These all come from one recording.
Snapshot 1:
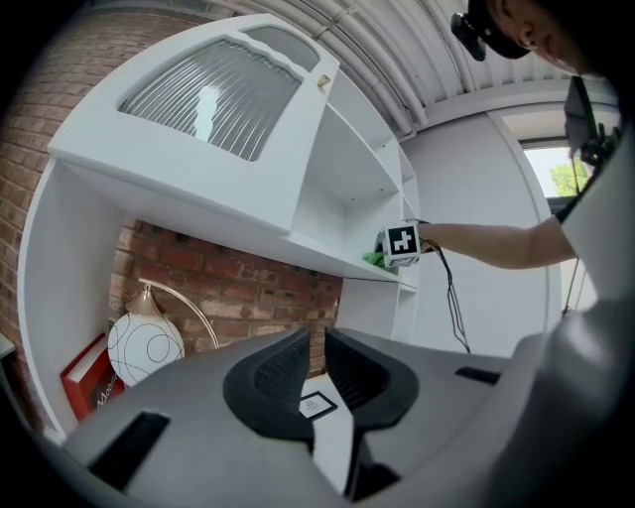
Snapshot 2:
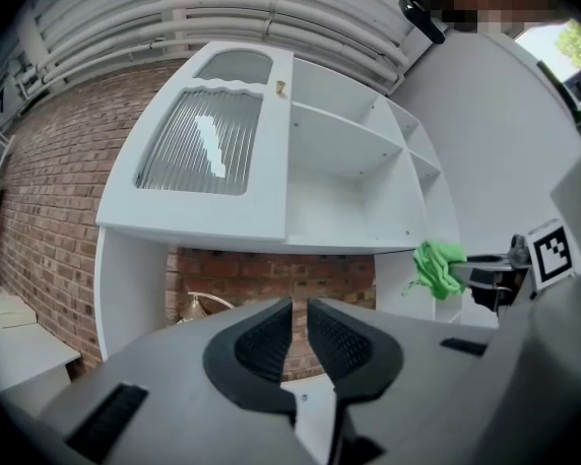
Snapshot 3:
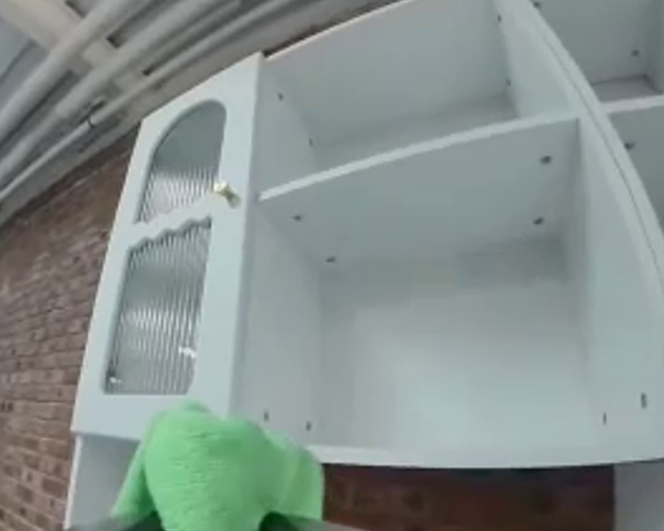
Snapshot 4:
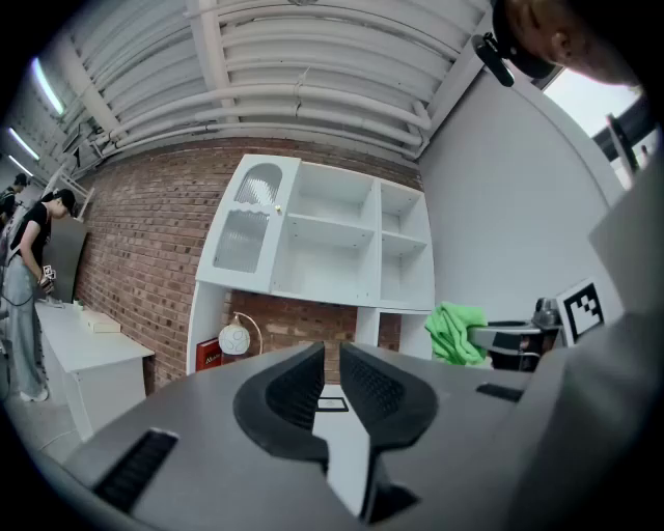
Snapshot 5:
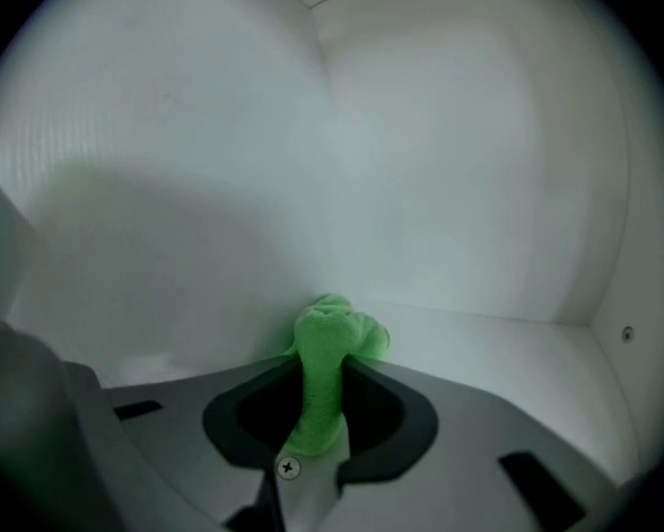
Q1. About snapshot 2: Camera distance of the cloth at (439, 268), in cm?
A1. 17.9

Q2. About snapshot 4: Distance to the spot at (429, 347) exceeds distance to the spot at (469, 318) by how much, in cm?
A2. 41.7

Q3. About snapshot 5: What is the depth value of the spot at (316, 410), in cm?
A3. 8.8

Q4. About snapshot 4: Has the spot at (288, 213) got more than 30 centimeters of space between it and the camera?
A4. yes

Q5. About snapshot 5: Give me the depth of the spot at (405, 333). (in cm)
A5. 15.5

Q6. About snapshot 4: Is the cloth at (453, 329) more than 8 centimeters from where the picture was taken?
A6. yes

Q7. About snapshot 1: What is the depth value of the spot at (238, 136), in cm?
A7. 13.0

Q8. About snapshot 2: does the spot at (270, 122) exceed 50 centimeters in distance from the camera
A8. no

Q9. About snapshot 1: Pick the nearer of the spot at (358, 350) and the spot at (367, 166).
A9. spot at (358, 350)

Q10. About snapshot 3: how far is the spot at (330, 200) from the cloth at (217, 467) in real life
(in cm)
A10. 45.0

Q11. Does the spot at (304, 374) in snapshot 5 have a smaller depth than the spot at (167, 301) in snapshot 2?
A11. yes

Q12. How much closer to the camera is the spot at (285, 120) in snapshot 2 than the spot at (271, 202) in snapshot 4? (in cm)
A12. 35.7

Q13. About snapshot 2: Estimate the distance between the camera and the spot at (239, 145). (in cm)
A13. 22.8

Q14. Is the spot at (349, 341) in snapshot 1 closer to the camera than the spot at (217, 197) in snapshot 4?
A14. yes

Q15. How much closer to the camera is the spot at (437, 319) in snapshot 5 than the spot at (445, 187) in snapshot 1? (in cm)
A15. 71.7

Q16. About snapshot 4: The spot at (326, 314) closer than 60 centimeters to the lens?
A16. no

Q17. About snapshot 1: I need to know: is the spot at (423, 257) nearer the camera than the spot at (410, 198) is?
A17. no

